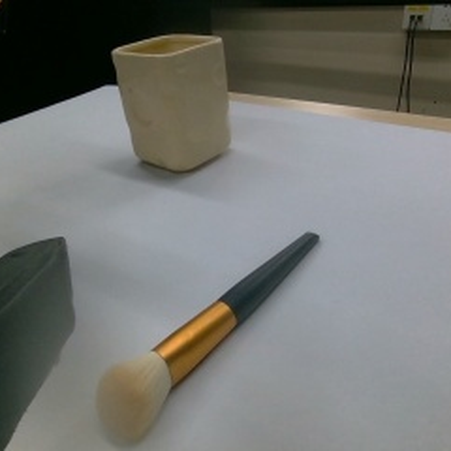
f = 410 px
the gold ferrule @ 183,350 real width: 19 millimeters.
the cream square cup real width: 94 millimeters.
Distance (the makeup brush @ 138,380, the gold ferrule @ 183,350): 28 millimeters.
